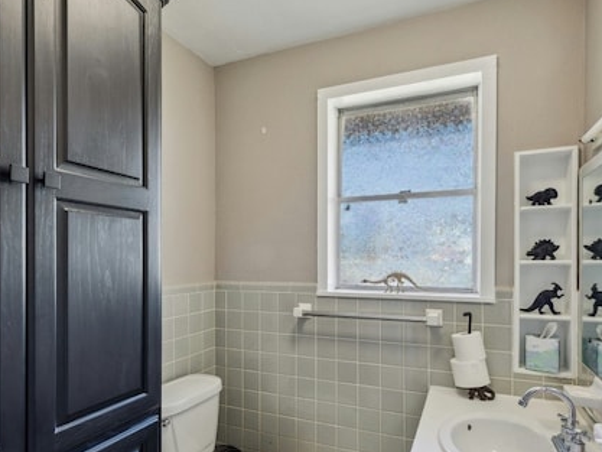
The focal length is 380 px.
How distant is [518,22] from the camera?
172cm

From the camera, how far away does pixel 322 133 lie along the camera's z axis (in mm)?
2065

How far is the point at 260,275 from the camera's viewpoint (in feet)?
7.10

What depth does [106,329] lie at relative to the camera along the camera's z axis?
3.27ft

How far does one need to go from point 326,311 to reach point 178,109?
1323 millimetres

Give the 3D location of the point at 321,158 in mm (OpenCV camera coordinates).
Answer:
(111, -353, 2062)

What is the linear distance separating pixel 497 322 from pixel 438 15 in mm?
1453

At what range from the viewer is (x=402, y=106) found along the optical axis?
206 centimetres

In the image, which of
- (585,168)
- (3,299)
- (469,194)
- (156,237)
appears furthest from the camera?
(469,194)

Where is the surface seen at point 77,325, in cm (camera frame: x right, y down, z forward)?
(-54, 25, 92)

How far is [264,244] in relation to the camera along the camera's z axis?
217 cm

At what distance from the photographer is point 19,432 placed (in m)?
0.78

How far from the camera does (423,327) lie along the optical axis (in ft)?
5.80

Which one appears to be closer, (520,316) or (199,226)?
(520,316)

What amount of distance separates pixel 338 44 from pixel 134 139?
4.45ft

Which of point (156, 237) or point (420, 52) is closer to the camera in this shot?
point (156, 237)

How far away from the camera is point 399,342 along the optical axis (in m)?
1.81

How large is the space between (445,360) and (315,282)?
0.74 meters

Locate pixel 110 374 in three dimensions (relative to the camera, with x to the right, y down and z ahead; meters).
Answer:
(-0.51, 0.40, 1.00)

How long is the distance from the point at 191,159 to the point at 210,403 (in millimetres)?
1276

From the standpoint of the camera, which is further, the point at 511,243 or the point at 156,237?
the point at 511,243

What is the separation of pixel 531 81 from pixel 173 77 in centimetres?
171

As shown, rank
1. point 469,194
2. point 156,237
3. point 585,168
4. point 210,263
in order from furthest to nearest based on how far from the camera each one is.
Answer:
1. point 210,263
2. point 469,194
3. point 585,168
4. point 156,237
